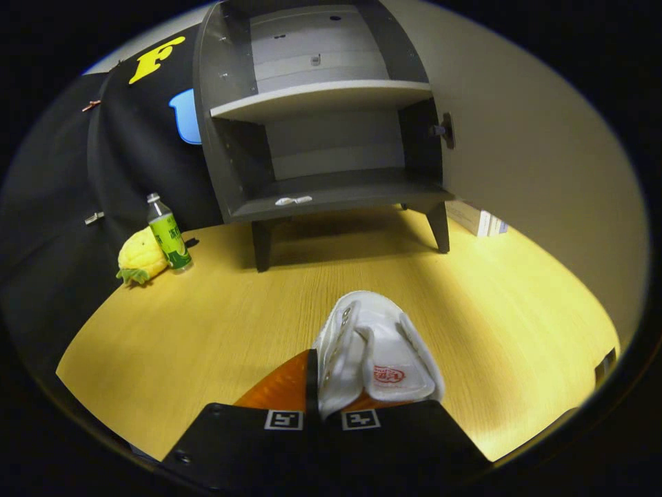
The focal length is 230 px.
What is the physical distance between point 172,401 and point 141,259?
14.17 inches

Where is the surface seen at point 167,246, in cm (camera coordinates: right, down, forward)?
(-33.0, -0.8, 37.2)

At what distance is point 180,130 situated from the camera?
48.9cm

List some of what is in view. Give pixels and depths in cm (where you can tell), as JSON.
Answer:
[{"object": "door", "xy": [540, 158]}, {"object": "white shoe", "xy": [369, 344]}, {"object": "pale shelf", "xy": [318, 96], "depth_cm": 26.3}, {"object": "yellow plush toy", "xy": [140, 258], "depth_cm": 35.9}, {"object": "dark knob", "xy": [446, 130], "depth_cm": 23.5}, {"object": "floor", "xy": [208, 310], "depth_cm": 29.4}]

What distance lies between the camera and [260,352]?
0.221 meters

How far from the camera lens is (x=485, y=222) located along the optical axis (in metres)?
0.375

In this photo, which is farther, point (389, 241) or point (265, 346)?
point (389, 241)

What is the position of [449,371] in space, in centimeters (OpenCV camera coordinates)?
(11.7, 13.5, 16.6)

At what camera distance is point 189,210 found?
2.038 ft

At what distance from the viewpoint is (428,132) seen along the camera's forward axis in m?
0.309

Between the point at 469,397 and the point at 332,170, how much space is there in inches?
22.06

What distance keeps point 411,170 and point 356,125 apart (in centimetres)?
18.0

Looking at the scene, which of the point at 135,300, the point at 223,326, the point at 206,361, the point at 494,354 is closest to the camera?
the point at 494,354

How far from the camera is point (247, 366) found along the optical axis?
203 millimetres

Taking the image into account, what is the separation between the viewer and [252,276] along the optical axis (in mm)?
366

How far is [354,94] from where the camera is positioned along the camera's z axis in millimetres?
266

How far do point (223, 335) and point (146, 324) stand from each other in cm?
17.7

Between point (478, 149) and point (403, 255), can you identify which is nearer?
point (478, 149)
